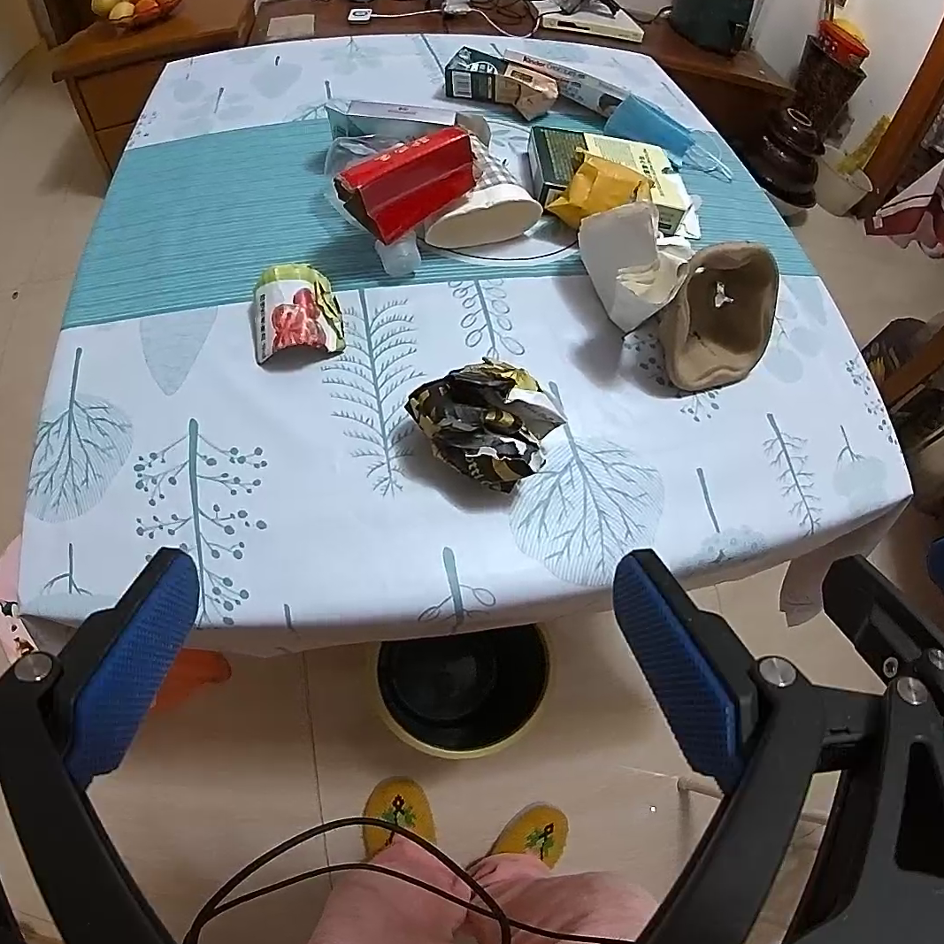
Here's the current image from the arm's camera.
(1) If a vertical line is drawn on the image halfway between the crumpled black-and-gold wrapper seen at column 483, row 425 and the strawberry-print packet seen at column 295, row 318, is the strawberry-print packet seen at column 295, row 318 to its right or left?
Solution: left
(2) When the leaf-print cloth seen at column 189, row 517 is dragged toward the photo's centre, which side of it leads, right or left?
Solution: right
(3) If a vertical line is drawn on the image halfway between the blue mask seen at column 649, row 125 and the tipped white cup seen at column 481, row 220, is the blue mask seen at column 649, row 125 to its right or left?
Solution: right
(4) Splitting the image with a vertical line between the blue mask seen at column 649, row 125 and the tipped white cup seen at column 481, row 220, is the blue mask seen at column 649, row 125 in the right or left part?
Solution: right
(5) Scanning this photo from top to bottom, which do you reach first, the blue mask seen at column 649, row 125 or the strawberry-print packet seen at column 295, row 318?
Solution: the blue mask
